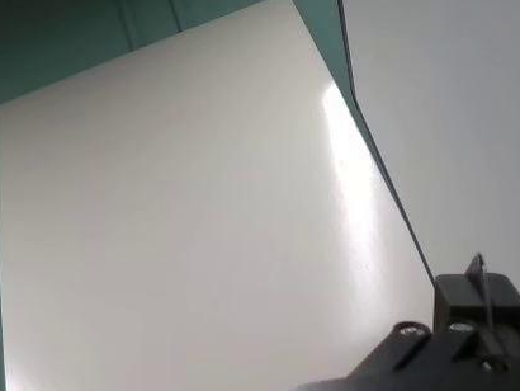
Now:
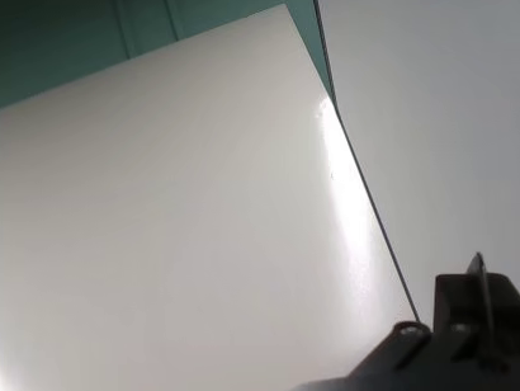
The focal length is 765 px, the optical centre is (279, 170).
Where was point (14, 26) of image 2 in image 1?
[15, 20]
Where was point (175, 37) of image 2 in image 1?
[178, 28]
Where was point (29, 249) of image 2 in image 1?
[40, 244]
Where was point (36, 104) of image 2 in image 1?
[40, 99]
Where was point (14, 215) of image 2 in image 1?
[23, 210]
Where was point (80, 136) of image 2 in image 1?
[86, 130]
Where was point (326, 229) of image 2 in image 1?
[338, 217]
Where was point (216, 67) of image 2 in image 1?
[221, 58]
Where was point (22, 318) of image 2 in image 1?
[35, 313]
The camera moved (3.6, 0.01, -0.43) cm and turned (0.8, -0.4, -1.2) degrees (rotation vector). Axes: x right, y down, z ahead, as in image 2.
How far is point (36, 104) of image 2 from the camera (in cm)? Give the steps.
Same point in image 1: (40, 99)
Lens distortion: small
Corrected for the turn = (40, 99) rotated by (-0.8, 0.4, 1.2) degrees = (48, 105)
Disparity in x = 48 - 36 = 12 px
Pixels from centre = 48 - 279 = -231 px
Depth = (focal length * move right - pixels from centre * move ahead) / disparity = (765 * 3.6 - (-231) * (-0.43)) / 12 = (2754 - 99.33) / 12 = 2654.67 / 12 = 221.2 cm
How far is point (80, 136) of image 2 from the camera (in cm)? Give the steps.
Same point in image 1: (86, 130)
Lens distortion: small
Corrected for the turn = (86, 130) rotated by (-0.8, 0.4, 1.2) degrees = (93, 137)
Disparity in x = 93 - 80 = 13 px
Pixels from centre = 93 - 279 = -186 px
Depth = (focal length * move right - pixels from centre * move ahead) / disparity = (765 * 3.6 - (-186) * (-0.43)) / 13 = (2754 - 79.98) / 13 = 2674.02 / 13 = 205.7 cm
